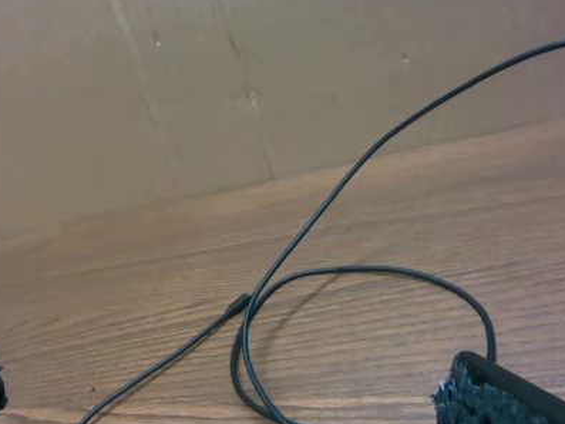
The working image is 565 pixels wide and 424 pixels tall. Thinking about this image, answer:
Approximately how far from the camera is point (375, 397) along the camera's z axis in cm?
30.4

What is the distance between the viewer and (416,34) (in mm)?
546

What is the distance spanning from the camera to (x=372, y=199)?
0.52 m

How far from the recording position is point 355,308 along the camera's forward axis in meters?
0.38

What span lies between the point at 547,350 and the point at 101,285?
0.43 m

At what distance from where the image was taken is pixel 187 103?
2.038ft

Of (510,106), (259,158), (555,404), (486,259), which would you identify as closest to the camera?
(555,404)

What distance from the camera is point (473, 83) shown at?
0.56 metres

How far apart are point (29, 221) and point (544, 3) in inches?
31.22

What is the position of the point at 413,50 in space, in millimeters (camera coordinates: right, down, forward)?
(150, -188, 555)

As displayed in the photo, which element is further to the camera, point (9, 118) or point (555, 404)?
point (9, 118)

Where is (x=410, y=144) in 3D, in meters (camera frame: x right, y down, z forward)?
(0.160, -0.086, 0.608)

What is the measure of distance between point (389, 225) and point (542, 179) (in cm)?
14.7

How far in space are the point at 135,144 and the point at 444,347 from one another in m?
0.51

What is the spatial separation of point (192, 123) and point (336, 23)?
0.747 ft

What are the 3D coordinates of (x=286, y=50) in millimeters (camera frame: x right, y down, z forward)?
(4, -200, 572)

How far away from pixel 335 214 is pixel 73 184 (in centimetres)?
43.9

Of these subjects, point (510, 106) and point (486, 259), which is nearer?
point (486, 259)

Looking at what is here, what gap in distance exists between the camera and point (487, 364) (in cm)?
8.9

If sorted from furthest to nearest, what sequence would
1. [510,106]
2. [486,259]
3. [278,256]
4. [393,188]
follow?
1. [510,106]
2. [393,188]
3. [278,256]
4. [486,259]

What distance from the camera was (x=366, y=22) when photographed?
1.794 ft

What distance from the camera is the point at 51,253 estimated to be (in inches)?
25.46
